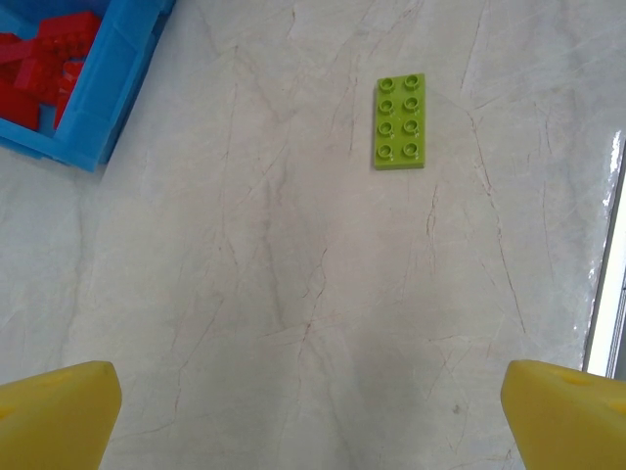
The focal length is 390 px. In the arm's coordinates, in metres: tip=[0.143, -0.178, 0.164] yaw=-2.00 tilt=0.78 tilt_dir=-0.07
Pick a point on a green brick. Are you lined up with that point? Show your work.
Green brick: at (401, 95)
Where the gripper would land if it went straight down: (392, 355)
Gap right in the picture: about 0.018 m
Gap up in the picture: about 0.164 m
Picture right, in the arm's axes = (cos(yaw), sin(yaw)) = (cos(-2.00), sin(-2.00)) = (-0.416, -0.909)
Picture up, in the arm's axes = (-sin(yaw), cos(yaw)) = (0.909, -0.416)
Move = gap right * picture right + gap up * picture up = 0.018 * (-0.416, -0.909) + 0.164 * (0.909, -0.416) = (0.142, -0.085) m
New position = tip + move = (0.143, -0.178) + (0.142, -0.085) = (0.285, -0.263) m
Length of the move = sqrt(0.142^2 + (-0.085)^2) = 0.165 m
Lined up (within 0.02 m)? 0.165 >= 0.02, so no
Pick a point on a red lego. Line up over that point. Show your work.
Red lego: at (18, 107)
Where the gripper would land if it went straight down: (392, 355)
Gap right in the picture: about -0.328 m
Gap up in the picture: about 0.221 m
Picture right, in the arm's axes = (cos(yaw), sin(yaw)) = (cos(-2.00), sin(-2.00)) = (-0.416, -0.909)
Picture up, in the arm's axes = (-sin(yaw), cos(yaw)) = (0.909, -0.416)
Move = gap right * picture right + gap up * picture up = -0.328 * (-0.416, -0.909) + 0.221 * (0.909, -0.416) = (0.337, 0.206) m
New position = tip + move = (0.143, -0.178) + (0.337, 0.206) = (0.480, 0.028) m
Length of the move = sqrt(0.337^2 + 0.206^2) = 0.395 m
Lined up before moving (within 0.02 m)? 0.395 >= 0.02, so no
